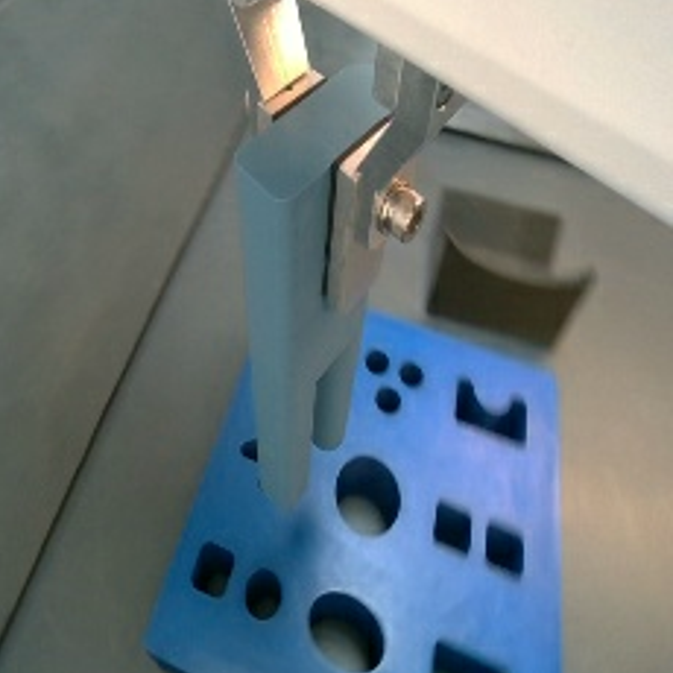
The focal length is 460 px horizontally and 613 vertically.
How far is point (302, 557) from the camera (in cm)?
28.3
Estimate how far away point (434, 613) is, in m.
0.269
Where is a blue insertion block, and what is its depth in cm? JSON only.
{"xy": [416, 566], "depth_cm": 28.1}
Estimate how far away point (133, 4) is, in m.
0.461
